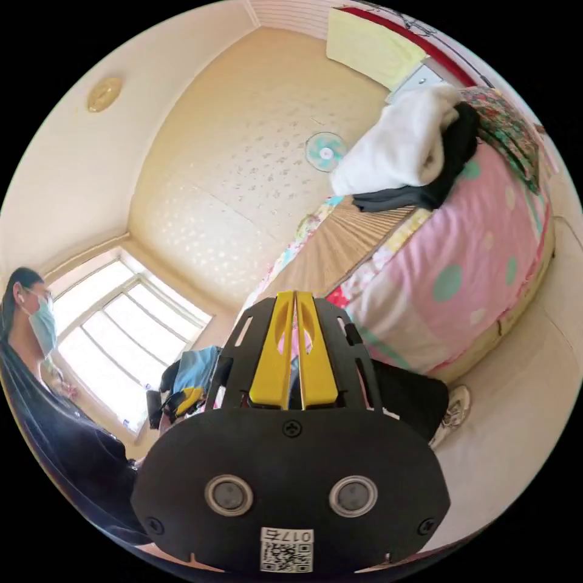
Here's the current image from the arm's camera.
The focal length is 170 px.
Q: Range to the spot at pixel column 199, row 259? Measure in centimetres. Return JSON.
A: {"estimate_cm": 215}
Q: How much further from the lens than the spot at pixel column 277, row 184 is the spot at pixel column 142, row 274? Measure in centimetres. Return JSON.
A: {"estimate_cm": 48}
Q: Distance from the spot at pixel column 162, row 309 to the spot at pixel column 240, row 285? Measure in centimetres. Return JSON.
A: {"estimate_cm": 124}
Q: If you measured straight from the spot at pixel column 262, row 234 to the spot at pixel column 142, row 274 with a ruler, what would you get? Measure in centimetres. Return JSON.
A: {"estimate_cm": 204}
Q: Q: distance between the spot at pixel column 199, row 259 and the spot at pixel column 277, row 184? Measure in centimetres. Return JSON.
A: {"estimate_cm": 144}
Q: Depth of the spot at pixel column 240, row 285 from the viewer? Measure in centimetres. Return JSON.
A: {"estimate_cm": 230}
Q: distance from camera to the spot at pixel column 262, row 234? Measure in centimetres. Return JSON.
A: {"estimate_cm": 189}
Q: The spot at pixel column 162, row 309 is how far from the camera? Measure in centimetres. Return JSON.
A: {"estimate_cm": 206}
